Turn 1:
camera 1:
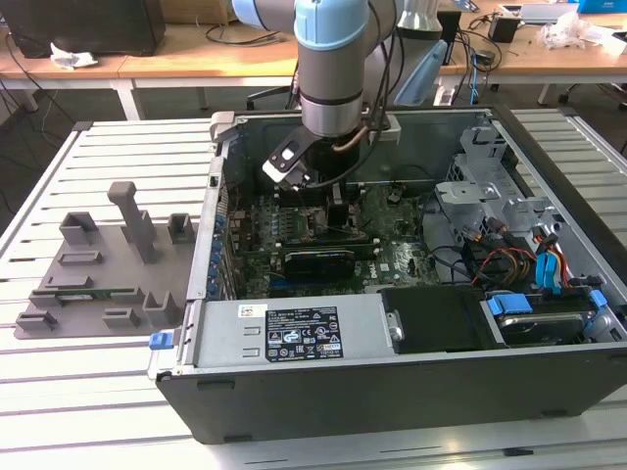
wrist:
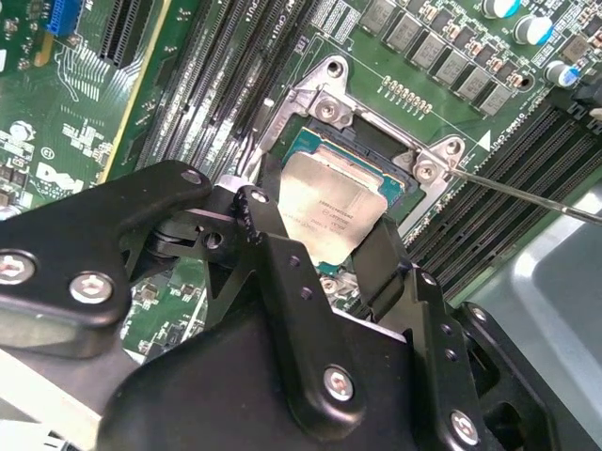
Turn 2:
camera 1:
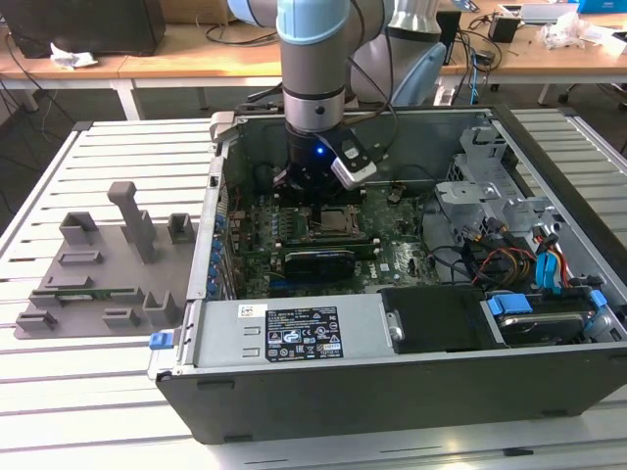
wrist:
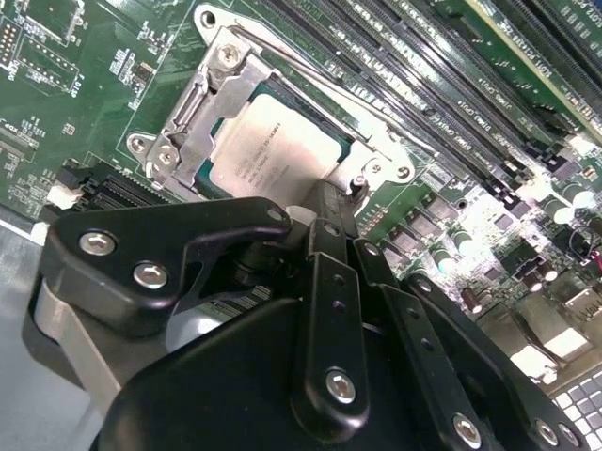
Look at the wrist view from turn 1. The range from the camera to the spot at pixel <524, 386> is 9.5 centimeters.
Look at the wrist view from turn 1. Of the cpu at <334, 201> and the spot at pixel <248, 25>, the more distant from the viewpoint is the cpu at <334, 201>.
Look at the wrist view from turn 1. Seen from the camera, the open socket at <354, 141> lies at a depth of 14.5 centimeters.
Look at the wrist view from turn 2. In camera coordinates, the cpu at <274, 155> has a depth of 14.6 centimeters.
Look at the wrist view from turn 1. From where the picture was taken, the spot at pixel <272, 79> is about 13.5 centimeters away.
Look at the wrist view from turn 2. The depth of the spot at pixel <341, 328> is 7.9 centimeters.
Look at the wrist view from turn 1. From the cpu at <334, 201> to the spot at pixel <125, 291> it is 9.8 centimeters.
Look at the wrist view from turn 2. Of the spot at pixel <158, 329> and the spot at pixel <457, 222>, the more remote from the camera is the spot at pixel <457, 222>.
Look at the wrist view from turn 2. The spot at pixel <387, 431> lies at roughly 6.8 centimeters from the camera.
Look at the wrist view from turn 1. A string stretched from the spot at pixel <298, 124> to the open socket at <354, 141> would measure 2.2 centimeters.
